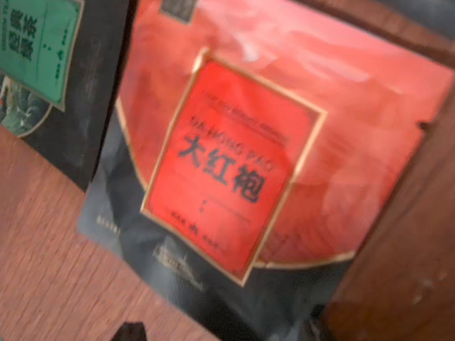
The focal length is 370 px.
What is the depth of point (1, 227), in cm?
16.0
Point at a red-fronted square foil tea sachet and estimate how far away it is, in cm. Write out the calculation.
Pixel: (276, 110)
Opposite edges: (172, 301), (307, 7)
Size in pixels = sqrt((307 - 172)**2 + (301 - 7)**2) = 324 px
Real size ~ 9.0 cm
Depth = focal length * real size / size in pixels = 370 * 9.0 / 324 = 10.3 cm
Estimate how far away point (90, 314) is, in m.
0.137
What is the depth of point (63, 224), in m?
0.140
